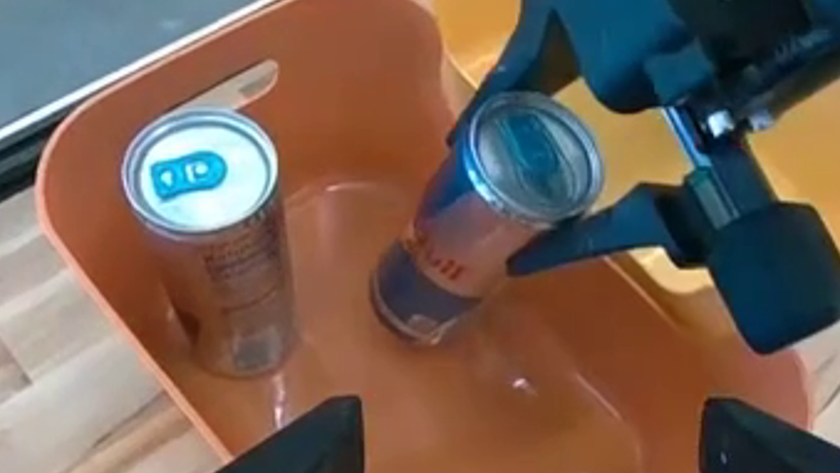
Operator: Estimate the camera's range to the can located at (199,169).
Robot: 10.9 in
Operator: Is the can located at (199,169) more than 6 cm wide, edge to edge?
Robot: no
